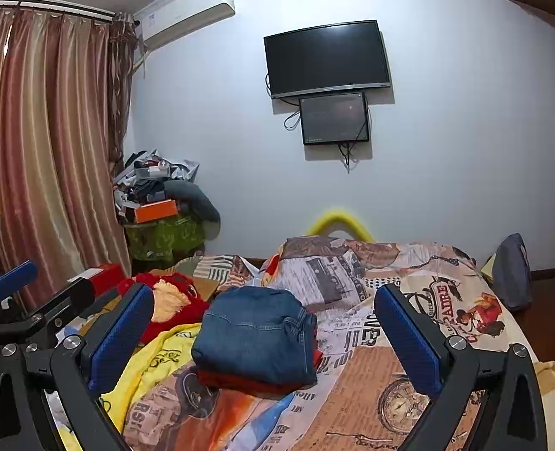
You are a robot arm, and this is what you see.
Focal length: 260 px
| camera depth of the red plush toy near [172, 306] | 2.3 ft |
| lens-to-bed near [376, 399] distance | 1.2 ft |
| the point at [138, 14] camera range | 5.1 ft |
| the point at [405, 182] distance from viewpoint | 4.6 ft |
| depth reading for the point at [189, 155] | 6.0 ft |
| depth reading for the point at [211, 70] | 5.2 ft |
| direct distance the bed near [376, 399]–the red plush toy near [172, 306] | 1.9 ft |
